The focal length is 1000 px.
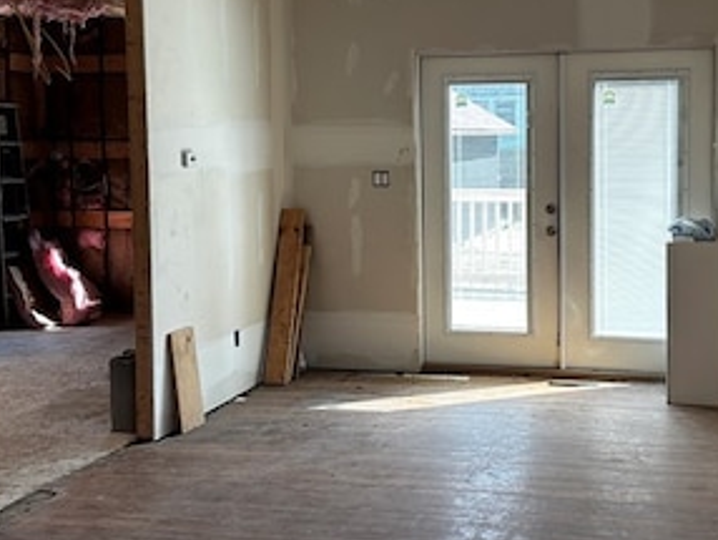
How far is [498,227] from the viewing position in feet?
20.3

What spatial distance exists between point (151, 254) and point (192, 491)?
3.99 ft

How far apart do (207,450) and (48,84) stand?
5421 mm

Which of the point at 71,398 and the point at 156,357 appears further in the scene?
the point at 71,398

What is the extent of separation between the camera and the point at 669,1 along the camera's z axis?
5.57 m

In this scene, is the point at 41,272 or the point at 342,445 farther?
the point at 41,272

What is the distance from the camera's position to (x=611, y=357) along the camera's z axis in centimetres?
600

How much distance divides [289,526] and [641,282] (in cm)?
290

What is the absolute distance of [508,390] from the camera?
5.87m

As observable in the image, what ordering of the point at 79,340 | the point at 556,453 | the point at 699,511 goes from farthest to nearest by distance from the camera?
1. the point at 79,340
2. the point at 556,453
3. the point at 699,511

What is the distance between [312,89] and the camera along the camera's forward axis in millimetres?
6398

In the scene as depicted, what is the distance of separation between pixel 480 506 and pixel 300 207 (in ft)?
9.73

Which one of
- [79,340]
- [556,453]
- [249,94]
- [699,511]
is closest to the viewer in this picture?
[699,511]

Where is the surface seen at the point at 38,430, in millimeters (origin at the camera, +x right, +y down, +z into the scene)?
(-1637, 820, 5429)

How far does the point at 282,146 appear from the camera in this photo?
254 inches

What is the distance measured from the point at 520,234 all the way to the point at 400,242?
76cm

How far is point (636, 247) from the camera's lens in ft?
19.2

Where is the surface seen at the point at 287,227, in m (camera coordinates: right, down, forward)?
(-0.44, -0.28, 6.43)

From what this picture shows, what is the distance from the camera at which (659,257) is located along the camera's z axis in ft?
19.1

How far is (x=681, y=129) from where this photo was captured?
5680 mm

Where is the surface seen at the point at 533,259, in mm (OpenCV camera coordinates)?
(1076, -63, 6102)

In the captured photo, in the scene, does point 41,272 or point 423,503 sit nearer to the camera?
point 423,503

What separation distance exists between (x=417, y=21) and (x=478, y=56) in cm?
43
